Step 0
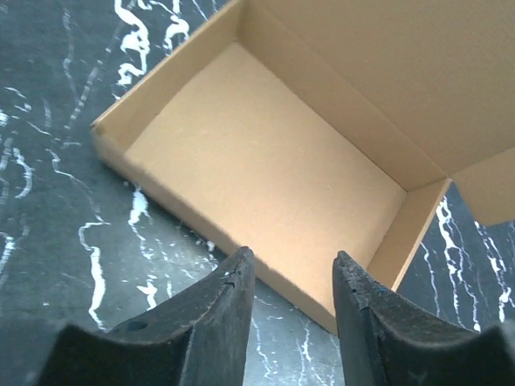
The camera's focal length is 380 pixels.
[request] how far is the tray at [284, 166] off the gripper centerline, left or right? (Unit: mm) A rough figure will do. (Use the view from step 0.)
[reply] 11 millimeters to the left
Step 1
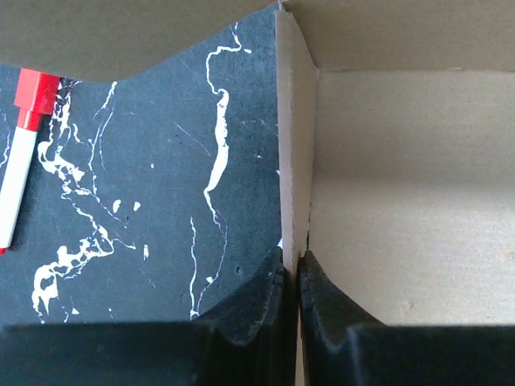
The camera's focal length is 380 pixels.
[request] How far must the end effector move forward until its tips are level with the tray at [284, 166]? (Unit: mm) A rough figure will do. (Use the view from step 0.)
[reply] ~189 millimeters
